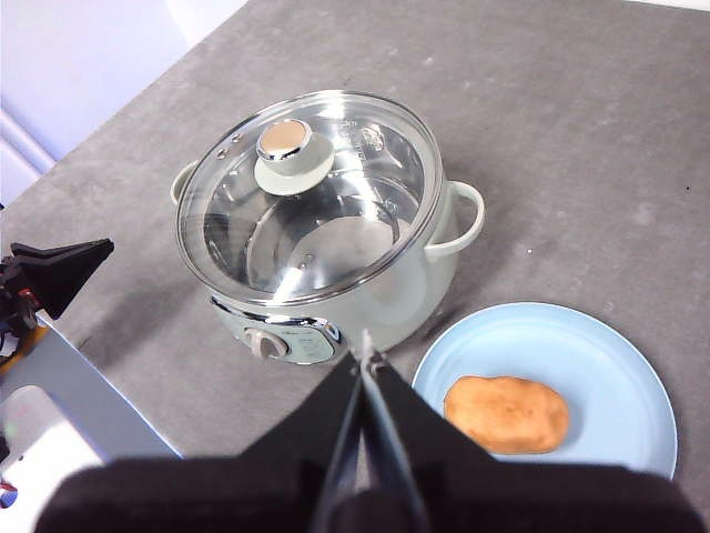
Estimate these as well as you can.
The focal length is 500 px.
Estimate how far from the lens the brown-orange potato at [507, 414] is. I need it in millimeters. 373 millimeters.
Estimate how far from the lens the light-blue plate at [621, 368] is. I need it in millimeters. 415 millimeters.
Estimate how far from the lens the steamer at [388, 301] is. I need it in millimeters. 410 millimeters.
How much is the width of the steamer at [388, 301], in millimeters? 238 millimeters.
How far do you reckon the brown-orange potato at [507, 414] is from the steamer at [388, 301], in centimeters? 12.4 centimeters.
